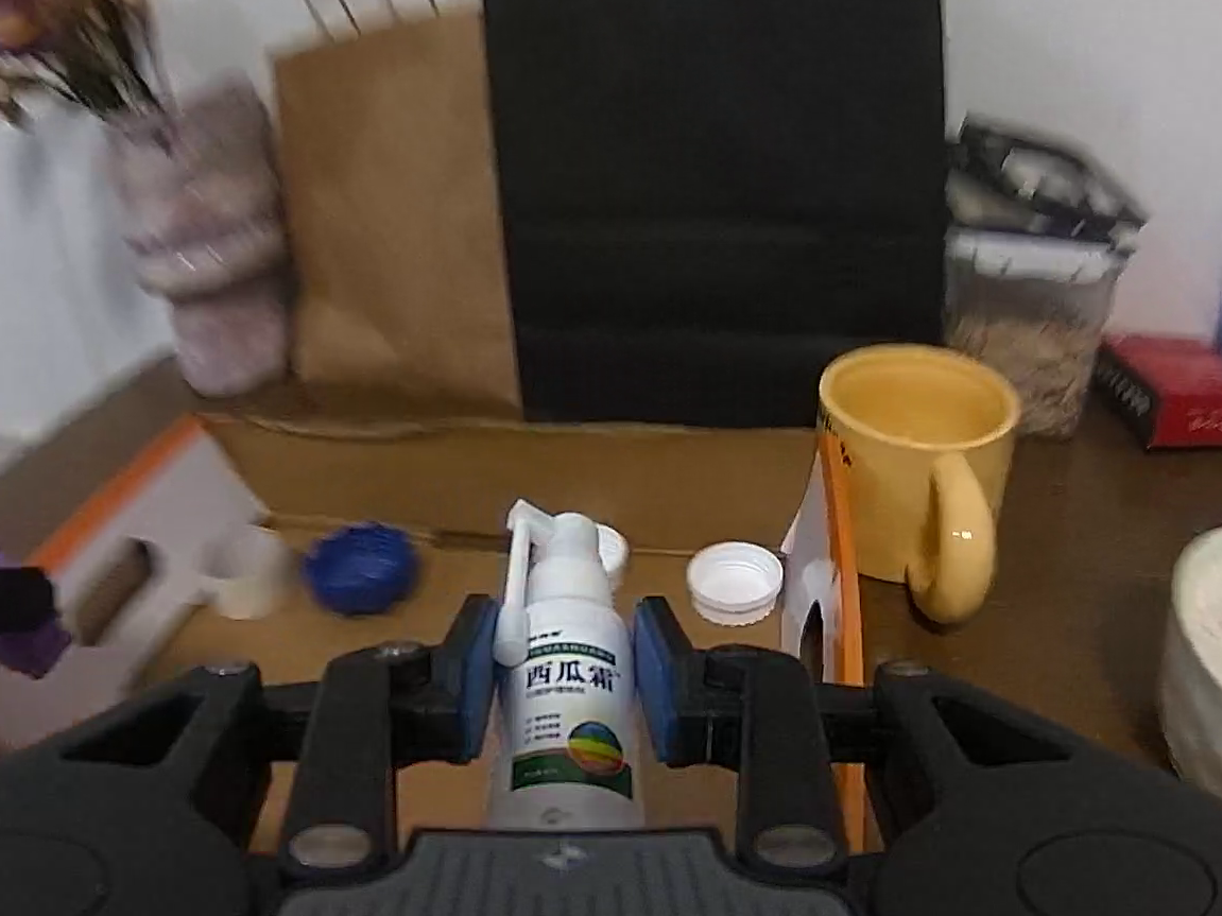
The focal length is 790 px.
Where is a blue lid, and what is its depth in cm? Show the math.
Pixel: (361, 570)
Opposite edges: (314, 594), (412, 545)
Size in the image = sqrt((412 - 314)^2 + (594 - 545)^2) = 110 px
Real size: about 5.2 cm
Distance from the camera = focal length * real size / size in the image = 790 * 5.2 / 110 = 37.3 cm
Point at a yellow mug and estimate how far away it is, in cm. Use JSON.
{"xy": [933, 526], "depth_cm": 30.1}
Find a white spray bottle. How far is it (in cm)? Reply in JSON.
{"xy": [562, 642], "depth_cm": 12.8}
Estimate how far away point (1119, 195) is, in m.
0.372
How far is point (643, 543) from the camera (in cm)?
37.6
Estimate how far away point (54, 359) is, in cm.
85.0
